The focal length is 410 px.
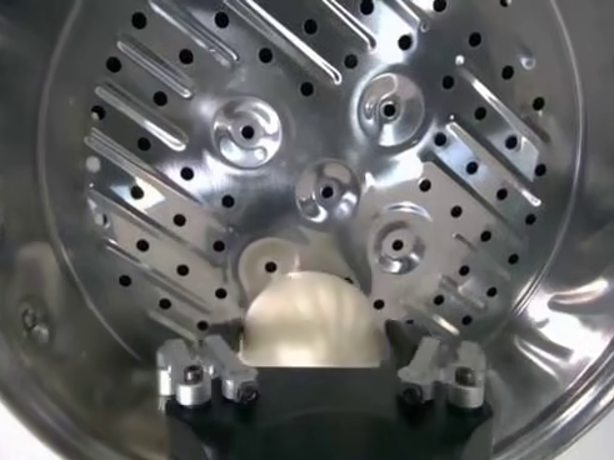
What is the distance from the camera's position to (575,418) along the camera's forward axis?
186 millimetres

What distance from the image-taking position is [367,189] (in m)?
0.217

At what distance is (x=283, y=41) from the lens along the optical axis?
0.191 metres

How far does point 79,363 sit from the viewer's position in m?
0.189

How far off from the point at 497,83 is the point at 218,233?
163 millimetres

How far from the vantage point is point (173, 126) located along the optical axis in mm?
197

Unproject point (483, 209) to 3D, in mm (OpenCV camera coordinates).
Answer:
(98, -11, 229)

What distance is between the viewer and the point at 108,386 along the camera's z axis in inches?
7.62

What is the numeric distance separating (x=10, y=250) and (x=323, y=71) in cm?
16.0

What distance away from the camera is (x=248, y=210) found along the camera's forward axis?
21.4cm

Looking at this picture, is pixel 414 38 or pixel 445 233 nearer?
pixel 414 38

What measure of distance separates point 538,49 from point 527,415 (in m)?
0.179

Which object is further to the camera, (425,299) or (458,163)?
(425,299)

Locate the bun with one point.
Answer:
(307, 323)

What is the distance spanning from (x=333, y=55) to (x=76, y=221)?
0.498 ft

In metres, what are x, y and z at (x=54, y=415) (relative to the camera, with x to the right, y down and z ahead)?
(-0.100, 0.073, 0.158)

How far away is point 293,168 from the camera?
210mm

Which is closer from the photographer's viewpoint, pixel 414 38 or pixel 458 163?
pixel 414 38
